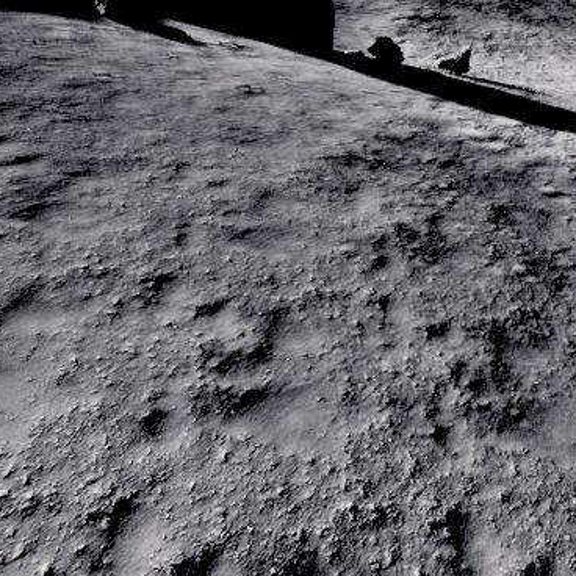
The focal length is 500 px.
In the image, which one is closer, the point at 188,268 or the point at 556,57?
the point at 188,268

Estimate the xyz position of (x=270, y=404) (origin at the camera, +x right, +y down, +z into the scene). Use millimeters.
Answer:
(-276, 1695, 7216)

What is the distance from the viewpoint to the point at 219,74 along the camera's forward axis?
16895 mm

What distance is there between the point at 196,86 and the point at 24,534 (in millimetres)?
13585

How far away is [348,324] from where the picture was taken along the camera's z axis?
8805 millimetres

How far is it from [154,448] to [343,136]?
441 inches

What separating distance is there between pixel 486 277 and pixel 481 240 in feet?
4.84

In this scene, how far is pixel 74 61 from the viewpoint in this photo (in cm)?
1501

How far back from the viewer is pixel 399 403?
7.71m

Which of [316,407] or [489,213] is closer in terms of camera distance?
[316,407]

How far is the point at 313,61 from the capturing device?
2174cm

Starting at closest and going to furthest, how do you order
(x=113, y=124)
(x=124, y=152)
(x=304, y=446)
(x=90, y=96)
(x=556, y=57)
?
(x=304, y=446) → (x=124, y=152) → (x=113, y=124) → (x=90, y=96) → (x=556, y=57)

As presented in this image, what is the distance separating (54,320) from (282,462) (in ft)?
13.5

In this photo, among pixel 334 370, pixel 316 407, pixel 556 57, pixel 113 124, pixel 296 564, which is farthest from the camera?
pixel 556 57

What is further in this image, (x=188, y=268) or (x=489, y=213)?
(x=489, y=213)

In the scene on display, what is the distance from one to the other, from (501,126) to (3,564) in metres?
20.2

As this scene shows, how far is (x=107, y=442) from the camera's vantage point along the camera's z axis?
6.27 m

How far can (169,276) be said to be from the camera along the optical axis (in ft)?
29.0

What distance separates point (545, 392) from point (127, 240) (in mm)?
7826

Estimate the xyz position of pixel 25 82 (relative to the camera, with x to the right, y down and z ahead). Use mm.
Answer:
(-7097, -5542, 13345)

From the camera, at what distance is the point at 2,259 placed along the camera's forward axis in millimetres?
8343

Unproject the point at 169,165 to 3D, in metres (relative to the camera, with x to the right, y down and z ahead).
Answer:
(-2.79, -2.87, 11.69)

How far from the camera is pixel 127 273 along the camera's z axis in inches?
342
